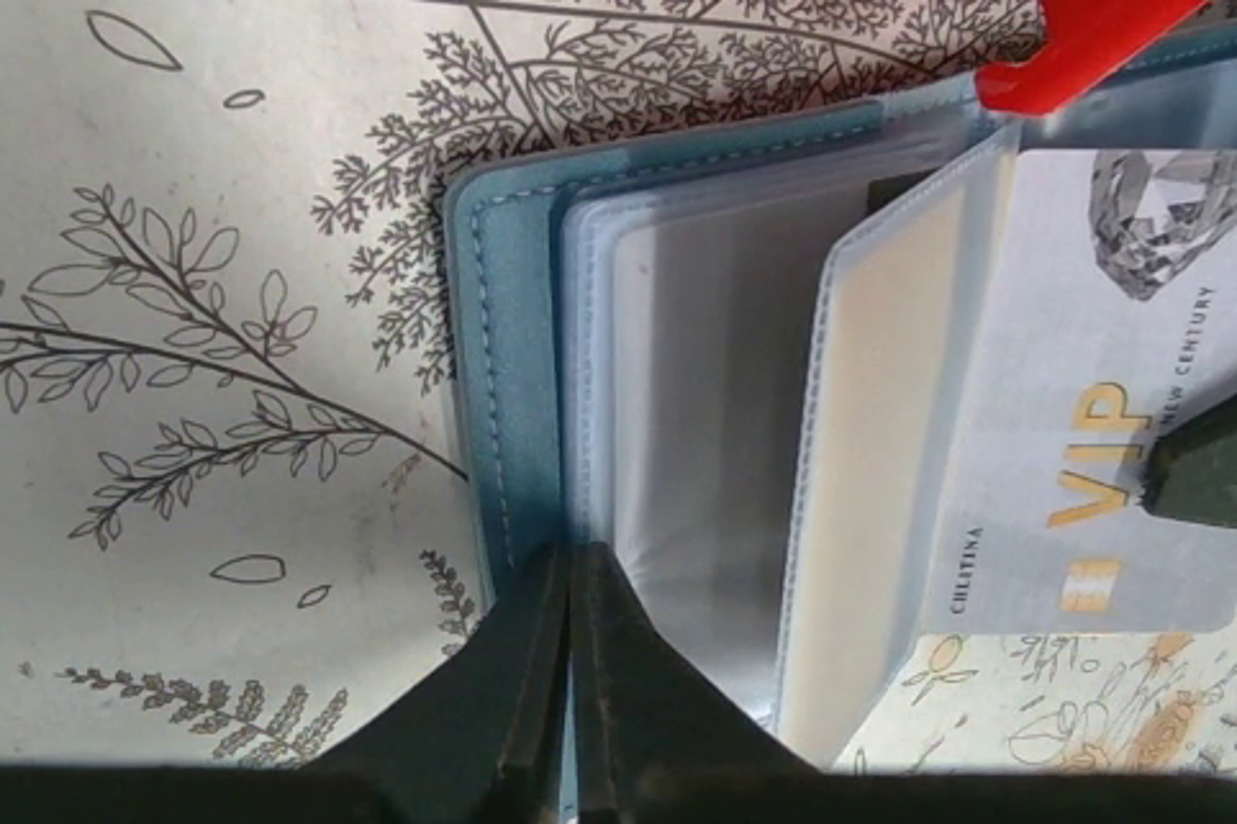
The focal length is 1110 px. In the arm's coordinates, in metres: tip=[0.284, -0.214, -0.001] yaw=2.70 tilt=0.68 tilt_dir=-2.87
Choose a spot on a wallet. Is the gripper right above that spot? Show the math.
Wallet: pixel (832, 322)
Spot straight below the gripper: (557, 544)
Error right in the picture ≈ 0.025 m
Error up in the picture ≈ 0.035 m
Picture right, in the arm's axes = (cos(yaw), sin(yaw)) = (cos(2.70), sin(2.70)) = (-0.904, 0.427)
Picture up, in the arm's axes = (-sin(yaw), cos(yaw)) = (-0.427, -0.904)
Move = error right × picture right + error up × picture up = 0.025 × (-0.904, 0.427) + 0.035 × (-0.427, -0.904) = (-0.038, -0.021) m
New position = tip + move = (0.284, -0.214) + (-0.038, -0.021) = (0.246, -0.235) m
Distance to move = √((-0.038)² + (-0.021)²) = 0.043 m
Lined up (within 0.02 m)? 0.043 ≥ 0.02, so no
